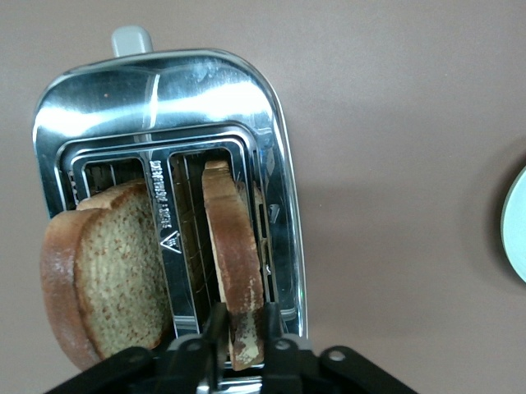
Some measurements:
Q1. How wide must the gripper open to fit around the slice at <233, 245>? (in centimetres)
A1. 2.0

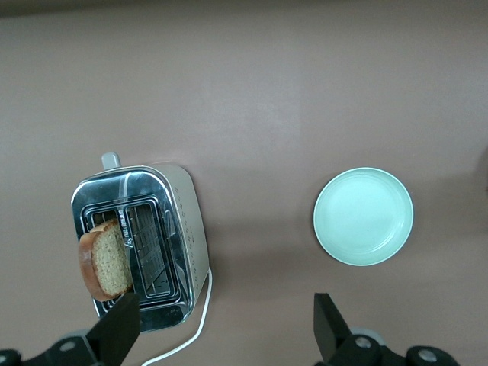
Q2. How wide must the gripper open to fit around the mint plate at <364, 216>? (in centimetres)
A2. 20.1

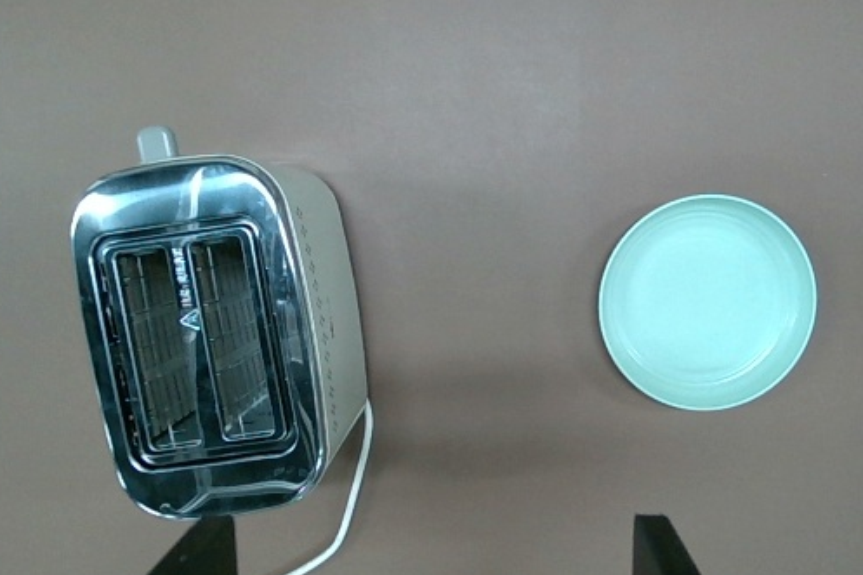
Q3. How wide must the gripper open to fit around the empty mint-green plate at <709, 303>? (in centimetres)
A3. 20.0

